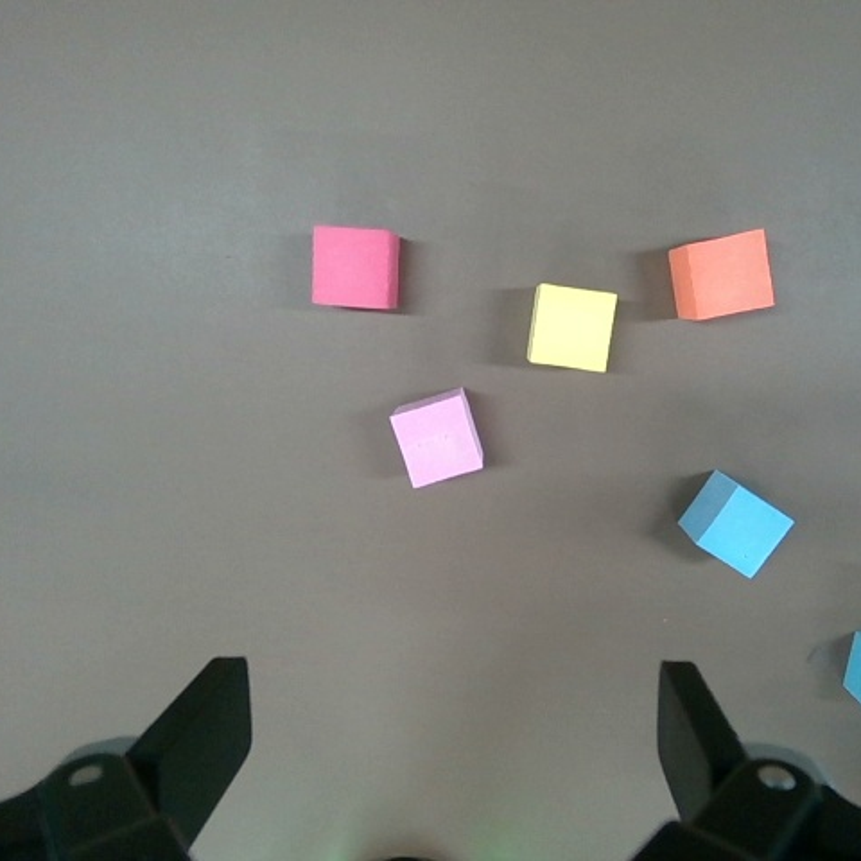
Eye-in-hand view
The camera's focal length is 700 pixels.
How big a vertical shift, in the gripper frame, aims the gripper at the pink block at (x=354, y=259) in m? Round it.
up: 0.17 m
In order to align with the pink block at (x=354, y=259), should the arm translate left or right?
left
distance from camera to the pink block at (x=354, y=259) in m? Round it.
approximately 0.54 m
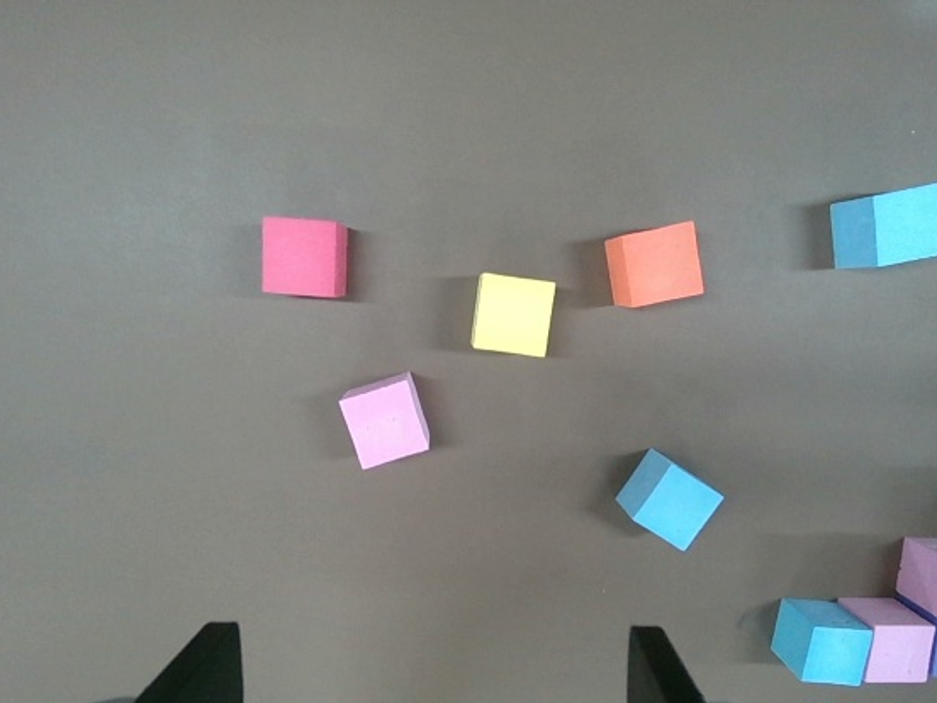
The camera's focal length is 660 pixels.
How big a vertical shift, in the gripper frame, aims the gripper at the orange block in m? Round it.
up: 0.15 m
In order to align with the orange block, should the arm translate left or right?
right
distance from camera to the orange block in m? Round it.
approximately 0.54 m
